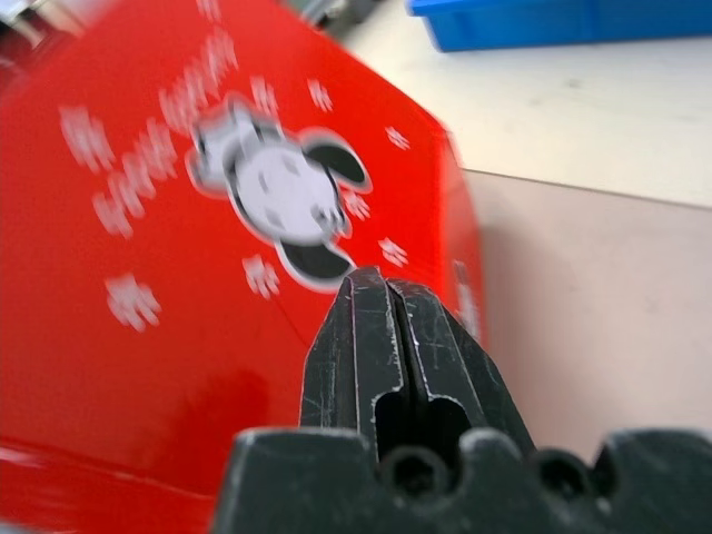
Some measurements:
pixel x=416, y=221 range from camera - 17.8cm
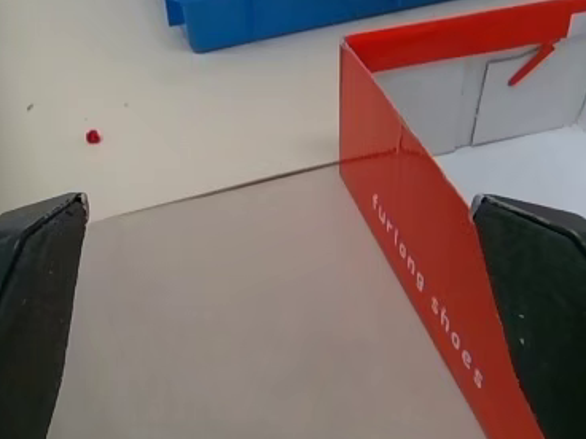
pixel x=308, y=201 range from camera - 34.2cm
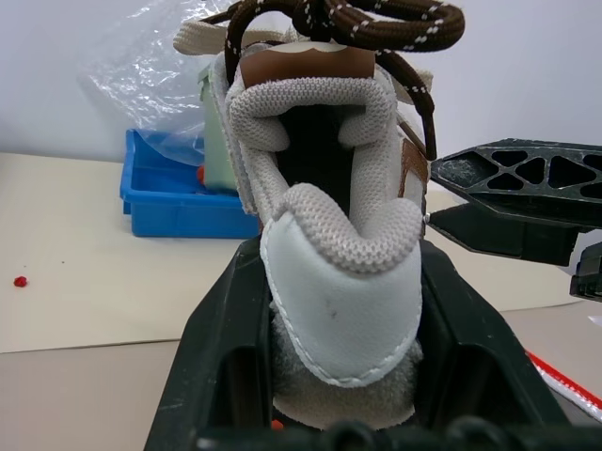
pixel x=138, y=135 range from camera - 51.8cm
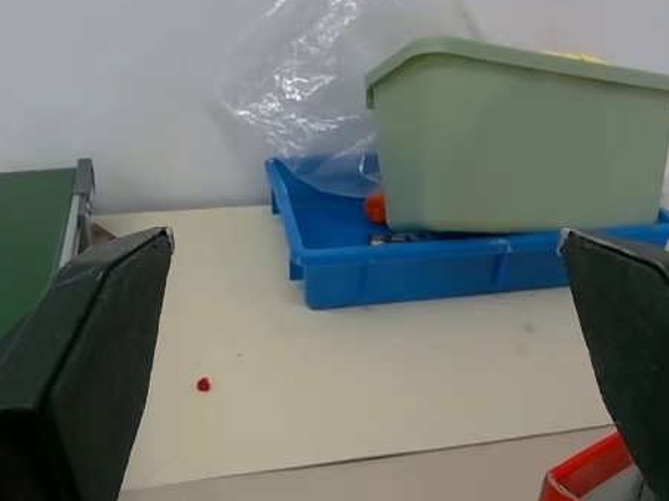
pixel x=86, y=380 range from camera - 6.7cm
